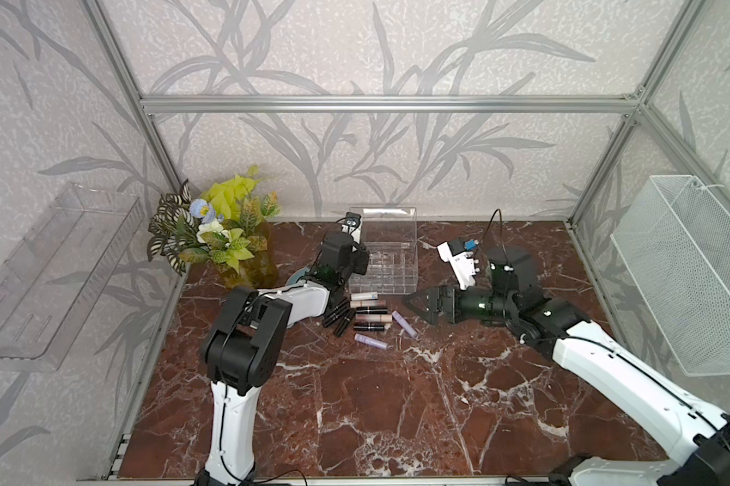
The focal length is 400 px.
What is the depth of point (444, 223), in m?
1.23
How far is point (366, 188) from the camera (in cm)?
119.1
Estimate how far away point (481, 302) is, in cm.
65.3
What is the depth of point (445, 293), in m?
0.67
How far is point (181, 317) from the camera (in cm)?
102.2
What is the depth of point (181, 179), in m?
1.14
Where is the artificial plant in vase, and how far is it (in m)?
(223, 228), 0.892 m
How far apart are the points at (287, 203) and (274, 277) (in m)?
0.26
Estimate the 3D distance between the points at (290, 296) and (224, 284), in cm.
48.8
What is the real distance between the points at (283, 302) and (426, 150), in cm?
67.4
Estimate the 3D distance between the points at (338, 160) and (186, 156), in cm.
41.5
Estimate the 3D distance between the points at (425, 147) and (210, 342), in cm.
76.7
